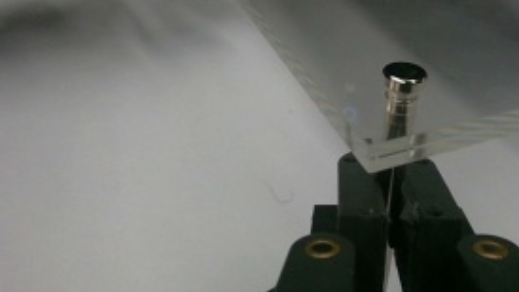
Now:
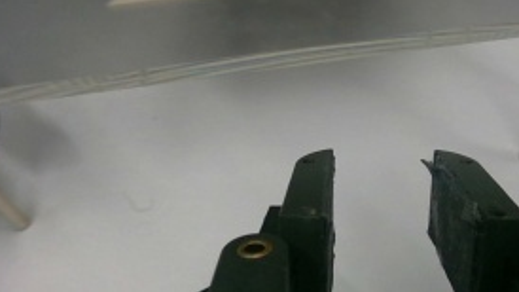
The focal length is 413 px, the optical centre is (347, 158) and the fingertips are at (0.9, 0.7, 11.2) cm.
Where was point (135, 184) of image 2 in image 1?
[278, 176]
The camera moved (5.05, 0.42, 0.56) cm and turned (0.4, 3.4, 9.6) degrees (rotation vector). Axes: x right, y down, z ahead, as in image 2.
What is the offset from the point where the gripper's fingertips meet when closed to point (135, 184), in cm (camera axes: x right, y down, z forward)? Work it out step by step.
Same point in image 1: (278, 176)
Lens distortion: small
Without the rotation = (278, 176) rotated by (-0.4, -3.4, -9.6) degrees = (257, 193)
Disparity in x = 257 - 135 = 122 px
Pixels from centre = 257 - 347 = -90 px
Depth = (focal length · move right - pixels from centre · move ahead) / disparity = (413 · 5.05 - (-90) · 0.56) / 122 = (2085.65 - (-50.4)) / 122 = 2136.05 / 122 = 17.5 cm
Right of the camera = (x - centre x) · depth / focal length = (135 - 347) · 17.5 / 413 = -9.0 cm
Down from the camera = (y - centre y) · depth / focal length = (184 - 158) · 17.5 / 413 = 1.1 cm
Offset = (right, down, depth) - fingertips = (-9.0, 1.1, 17.5) - (0.9, 0.7, 11.2) = (-9.9, 0.4, 6.3) cm
Between the fingers? no
